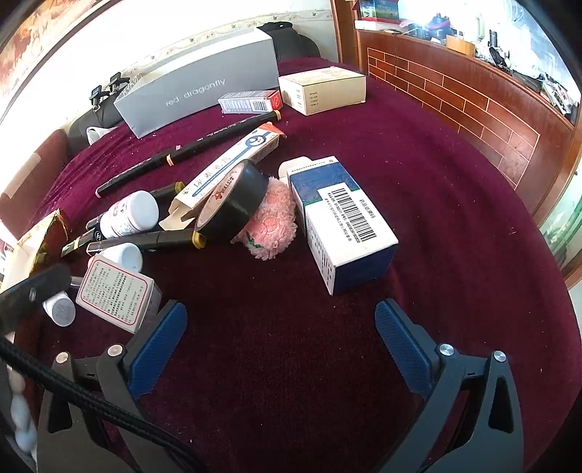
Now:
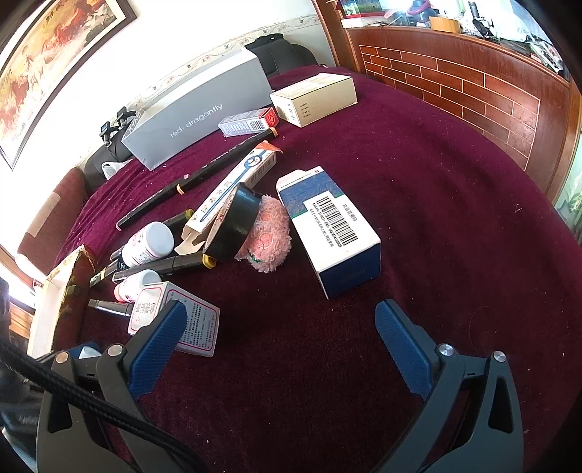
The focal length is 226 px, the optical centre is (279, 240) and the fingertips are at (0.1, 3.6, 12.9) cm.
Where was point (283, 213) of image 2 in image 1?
[291, 198]
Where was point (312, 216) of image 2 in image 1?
[327, 206]
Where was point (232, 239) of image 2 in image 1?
[233, 220]
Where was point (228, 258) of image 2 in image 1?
[223, 240]
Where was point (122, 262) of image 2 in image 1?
[99, 232]
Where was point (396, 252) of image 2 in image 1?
[400, 255]
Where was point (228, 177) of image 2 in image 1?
[227, 154]
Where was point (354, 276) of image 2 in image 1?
[363, 274]
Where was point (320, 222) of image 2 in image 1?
[337, 214]
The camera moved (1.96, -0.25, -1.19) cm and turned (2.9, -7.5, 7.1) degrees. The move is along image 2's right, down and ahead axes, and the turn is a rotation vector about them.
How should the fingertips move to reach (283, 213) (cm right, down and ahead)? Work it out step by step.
In image 1: (291, 198)
Lens distortion: small
With the camera's turn undone = (291, 198) rotated by (-2.9, 7.5, -7.1) degrees = (316, 206)
Disparity in x = 316 - 283 = 33 px
Pixels from centre = 316 - 279 = 37 px
Depth = (focal length * move right - pixels from centre * move ahead) / disparity = (226 * 1.96 - 37 * (-1.19)) / 33 = (442.96 - (-44.03)) / 33 = 486.99 / 33 = 14.8 cm
Right of the camera = (x - centre x) * depth / focal length = (283 - 279) * 14.8 / 226 = 0.3 cm
Down from the camera = (y - centre y) * depth / focal length = (213 - 240) * 14.8 / 226 = -1.8 cm
From the fingertips = (right, down, depth) - fingertips = (0.3, -1.8, 14.8) - (0.1, 3.6, 12.9) = (0.2, -5.4, 1.9) cm
If I closed now, would that point be between the fingertips? no
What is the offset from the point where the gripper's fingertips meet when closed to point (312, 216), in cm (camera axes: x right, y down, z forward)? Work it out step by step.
In image 1: (327, 206)
Lens distortion: small
With the camera's turn undone = (327, 206) rotated by (-2.9, 7.5, -7.1) degrees = (354, 209)
Disparity in x = 354 - 312 = 42 px
Pixels from centre = 354 - 279 = 75 px
Depth = (focal length * move right - pixels from centre * move ahead) / disparity = (226 * 1.96 - 75 * (-1.19)) / 42 = (442.96 - (-89.25)) / 42 = 532.21 / 42 = 12.7 cm
Right of the camera = (x - centre x) * depth / focal length = (312 - 279) * 12.7 / 226 = 1.9 cm
Down from the camera = (y - centre y) * depth / focal length = (216 - 240) * 12.7 / 226 = -1.3 cm
From the fingertips = (right, down, depth) - fingertips = (1.9, -1.3, 12.7) - (0.1, 3.6, 12.9) = (1.8, -4.9, -0.2) cm
If I closed now, would that point be between the fingertips? no
